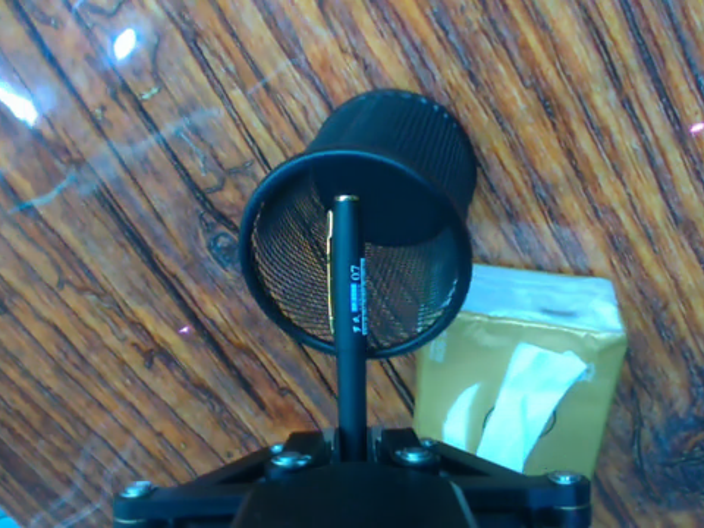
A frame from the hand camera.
- Tell me the distance from the viewpoint to the yellowish cardboard box at (578, 423).
a: 0.497 m
b: 0.317 m
c: 1.222 m
d: 0.780 m
- b
- Which is nearer to the camera, would you say: the pen holder at (395, 140) or point (539, 434)?
a: point (539, 434)
b: the pen holder at (395, 140)
- b
- From where this photo was taken, how far away is point (323, 402)?
a: 0.604 m
b: 0.417 m
- b
- Seen from the camera, which is farther off, point (173, 311) or point (134, 31)?
a: point (173, 311)
b: point (134, 31)
- a
- Depth reading at point (475, 223)?
a: 0.338 m
b: 0.473 m
- a
- what is distance between point (539, 434) and the yellowish cardboard box at (578, 423)
a: 0.042 m
b: 0.011 m
c: 0.021 m
- c
- So how far away from us is point (210, 407) in this picture?
a: 0.286 m
b: 0.187 m
c: 0.439 m
- c
- distance camera point (43, 194)
a: 0.384 m
b: 0.712 m
c: 1.320 m
d: 0.207 m
- a
